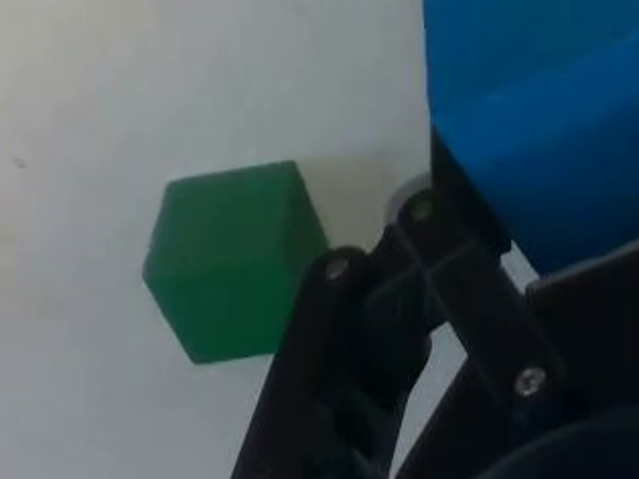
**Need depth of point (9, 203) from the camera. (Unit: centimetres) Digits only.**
48.3

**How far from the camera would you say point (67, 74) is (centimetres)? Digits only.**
43.8

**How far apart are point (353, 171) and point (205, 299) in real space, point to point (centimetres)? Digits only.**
7.2

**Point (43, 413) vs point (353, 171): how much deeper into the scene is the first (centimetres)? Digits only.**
11.4

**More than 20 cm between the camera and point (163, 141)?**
Yes.

